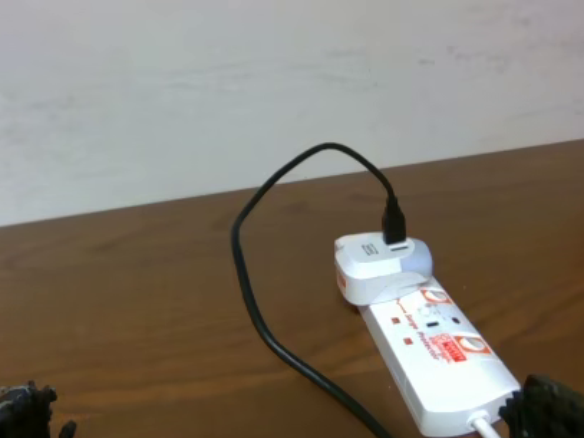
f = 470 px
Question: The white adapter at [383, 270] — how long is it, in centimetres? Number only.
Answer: 7.0

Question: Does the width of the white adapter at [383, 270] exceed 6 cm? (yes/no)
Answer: No

